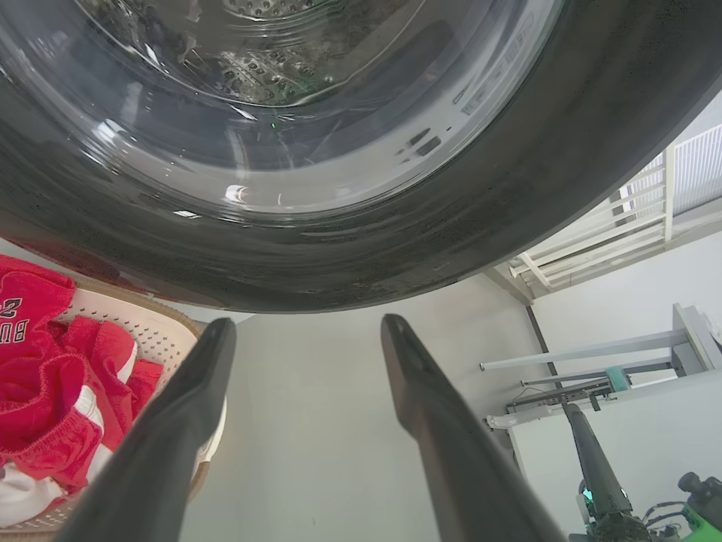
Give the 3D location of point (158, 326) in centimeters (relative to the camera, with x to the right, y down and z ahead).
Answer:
(-26.5, 7.2, 44.9)

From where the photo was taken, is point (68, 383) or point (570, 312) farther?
point (570, 312)

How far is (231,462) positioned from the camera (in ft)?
1.892

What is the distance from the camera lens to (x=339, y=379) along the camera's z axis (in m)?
0.929

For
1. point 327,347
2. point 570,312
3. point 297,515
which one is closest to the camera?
point 297,515

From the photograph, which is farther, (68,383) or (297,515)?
(297,515)

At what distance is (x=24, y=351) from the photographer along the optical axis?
0.323 meters

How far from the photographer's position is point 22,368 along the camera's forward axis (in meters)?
0.304

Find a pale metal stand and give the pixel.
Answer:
[649,342]

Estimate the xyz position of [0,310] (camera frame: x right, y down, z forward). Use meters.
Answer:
(-0.355, 0.038, 0.313)

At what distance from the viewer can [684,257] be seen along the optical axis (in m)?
2.091

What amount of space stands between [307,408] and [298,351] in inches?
5.00

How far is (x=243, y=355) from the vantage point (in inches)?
26.80

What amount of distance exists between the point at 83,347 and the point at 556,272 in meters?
2.413

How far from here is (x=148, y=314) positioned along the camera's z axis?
0.431 meters

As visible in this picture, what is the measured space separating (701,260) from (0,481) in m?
2.763

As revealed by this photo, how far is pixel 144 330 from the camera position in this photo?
0.446m

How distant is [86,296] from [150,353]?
128 millimetres
